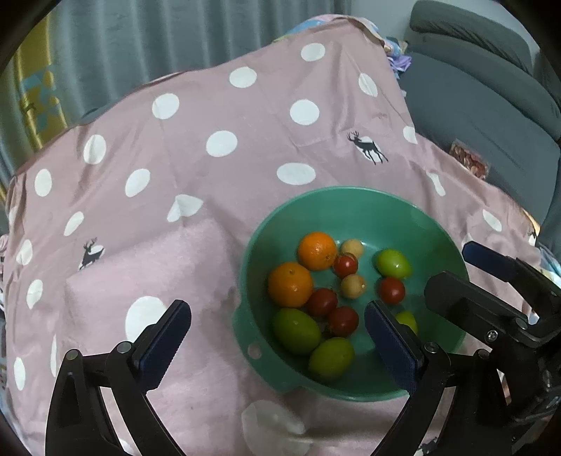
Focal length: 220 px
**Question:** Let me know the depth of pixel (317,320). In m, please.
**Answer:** 0.197 m

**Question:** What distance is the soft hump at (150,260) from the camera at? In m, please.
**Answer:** 0.244 m

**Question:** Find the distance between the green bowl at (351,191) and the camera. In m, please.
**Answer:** 0.224 m

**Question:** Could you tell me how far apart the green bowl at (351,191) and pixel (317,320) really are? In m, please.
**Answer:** 0.141 m

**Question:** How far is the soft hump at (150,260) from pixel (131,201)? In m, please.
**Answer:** 0.196 m

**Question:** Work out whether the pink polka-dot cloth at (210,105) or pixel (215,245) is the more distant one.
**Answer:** the pink polka-dot cloth at (210,105)

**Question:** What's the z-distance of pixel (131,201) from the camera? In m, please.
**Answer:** 0.353 m

